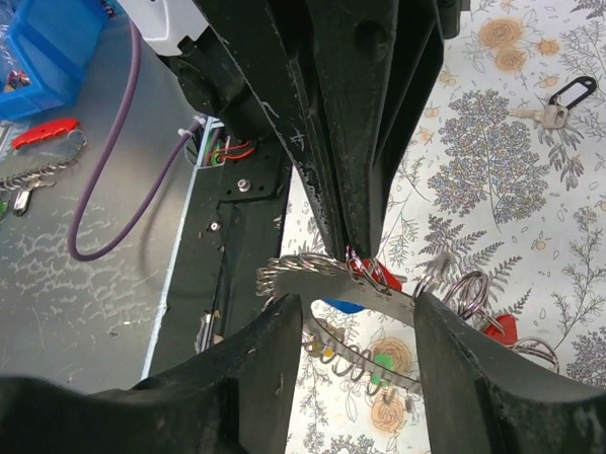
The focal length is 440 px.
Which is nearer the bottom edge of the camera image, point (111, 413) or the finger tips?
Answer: Point (111, 413) is closer to the bottom edge than the finger tips.
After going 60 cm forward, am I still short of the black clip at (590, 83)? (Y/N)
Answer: N.
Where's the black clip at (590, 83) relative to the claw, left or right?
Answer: The black clip at (590, 83)? right.
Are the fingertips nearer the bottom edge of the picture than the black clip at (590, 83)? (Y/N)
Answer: Y.
